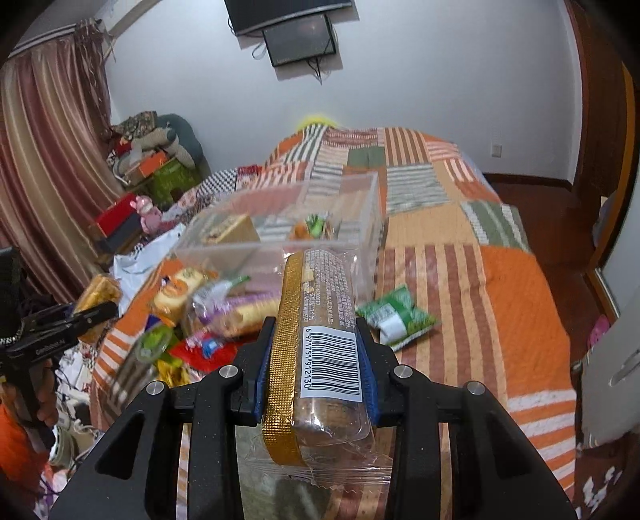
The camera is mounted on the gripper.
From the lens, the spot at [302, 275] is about 13 cm away.
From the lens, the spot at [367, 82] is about 116 cm away.
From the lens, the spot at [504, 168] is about 130 cm away.
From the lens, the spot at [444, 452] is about 11 cm away.
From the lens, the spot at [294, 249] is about 23 cm away.
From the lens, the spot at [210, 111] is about 140 cm away.
